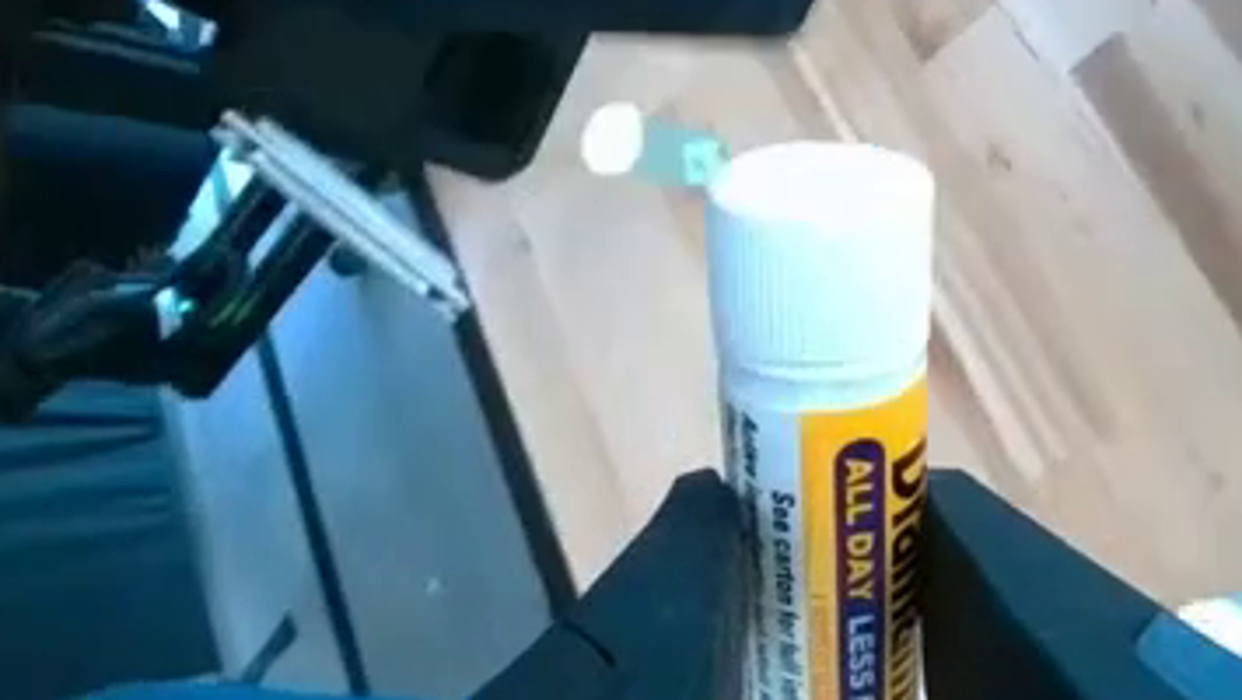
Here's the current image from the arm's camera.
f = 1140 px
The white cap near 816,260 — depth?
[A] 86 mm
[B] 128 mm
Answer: [A] 86 mm
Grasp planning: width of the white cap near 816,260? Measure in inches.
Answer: 0.7 in
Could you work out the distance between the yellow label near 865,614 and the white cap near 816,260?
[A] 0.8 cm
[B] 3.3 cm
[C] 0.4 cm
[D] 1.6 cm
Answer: [B] 3.3 cm
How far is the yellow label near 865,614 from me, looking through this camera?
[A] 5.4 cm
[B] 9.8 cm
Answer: [B] 9.8 cm
